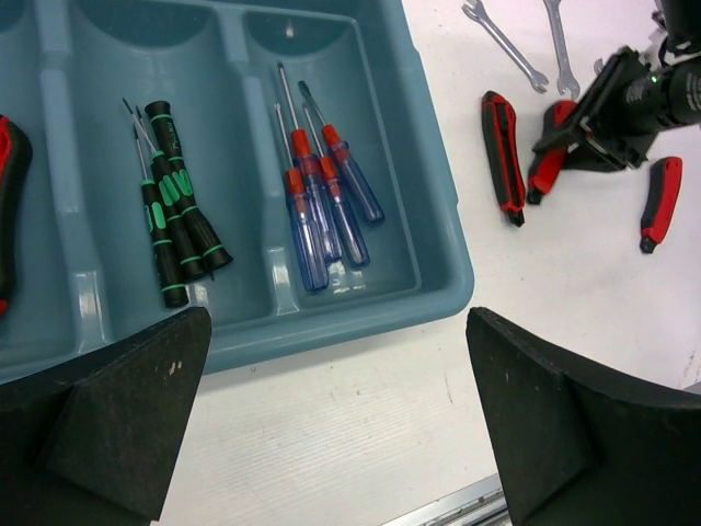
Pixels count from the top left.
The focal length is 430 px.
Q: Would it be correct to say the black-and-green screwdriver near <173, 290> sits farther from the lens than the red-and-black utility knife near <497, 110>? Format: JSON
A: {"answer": "no"}
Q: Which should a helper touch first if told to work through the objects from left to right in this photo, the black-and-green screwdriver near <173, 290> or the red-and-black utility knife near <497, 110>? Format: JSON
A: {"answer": "the black-and-green screwdriver"}
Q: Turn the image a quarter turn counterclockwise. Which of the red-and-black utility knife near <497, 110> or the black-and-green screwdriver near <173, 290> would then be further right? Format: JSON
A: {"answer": "the black-and-green screwdriver"}
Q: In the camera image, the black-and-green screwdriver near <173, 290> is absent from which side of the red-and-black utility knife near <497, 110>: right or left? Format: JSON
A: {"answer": "right"}
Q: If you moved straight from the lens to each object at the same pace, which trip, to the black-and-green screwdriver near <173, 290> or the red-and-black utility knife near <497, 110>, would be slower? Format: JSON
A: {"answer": "the red-and-black utility knife"}
